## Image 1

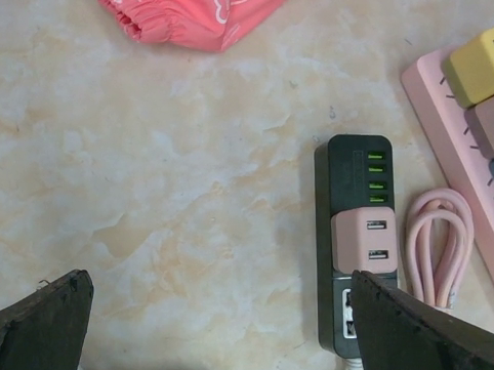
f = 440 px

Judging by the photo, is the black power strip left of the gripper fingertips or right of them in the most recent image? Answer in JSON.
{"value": "right"}
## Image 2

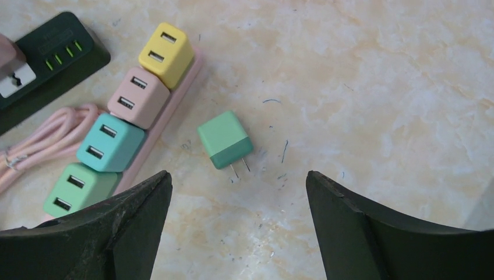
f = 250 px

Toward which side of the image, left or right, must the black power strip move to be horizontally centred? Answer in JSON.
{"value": "right"}
